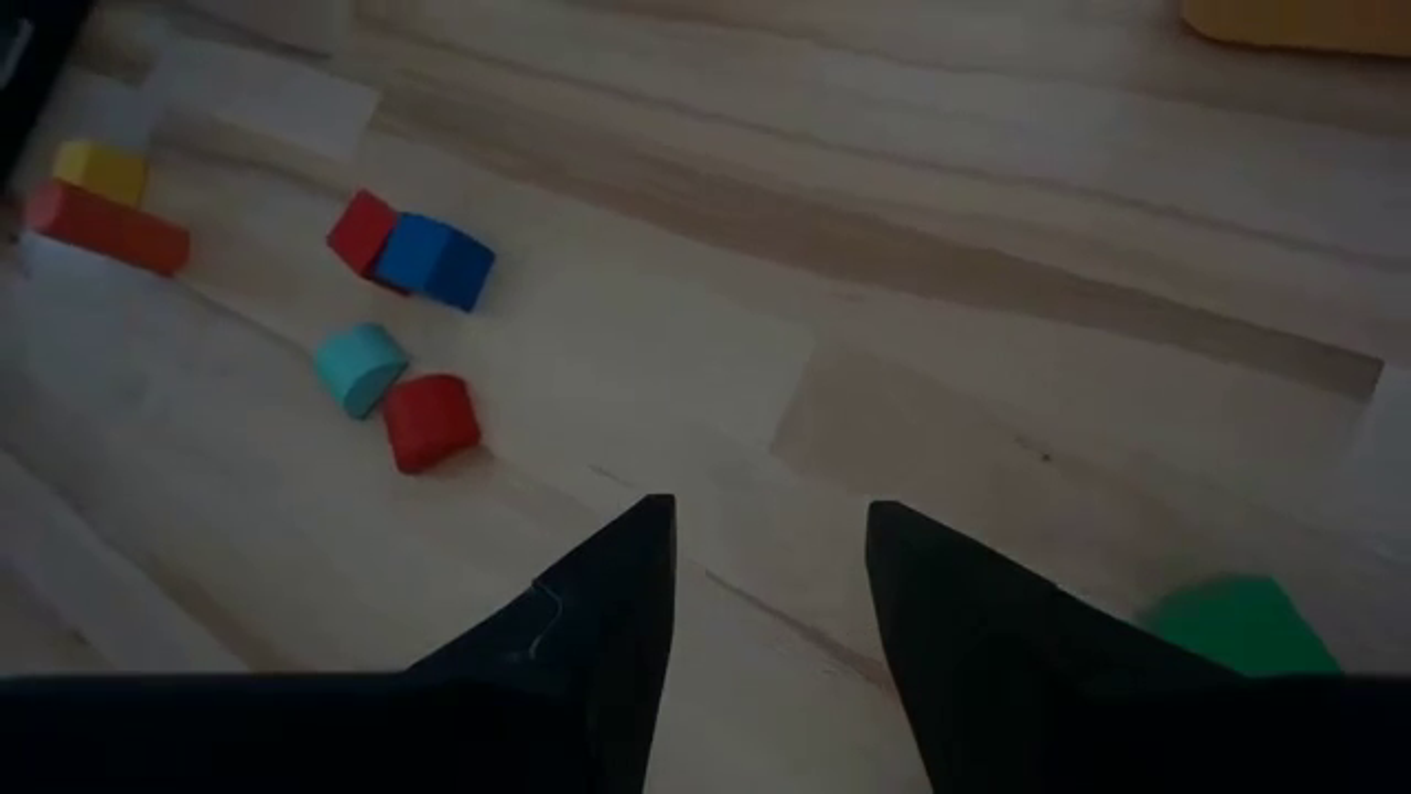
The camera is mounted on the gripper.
A grasp on the blue cube near (433,263) requires a jaw opening of about 40mm.
The segment joining the blue cube near (433,263) and the green block near (1231,618) has a length of 289mm.
Of the small red block near (364,228) and the green block near (1231,618), the one farther from the camera is the small red block.
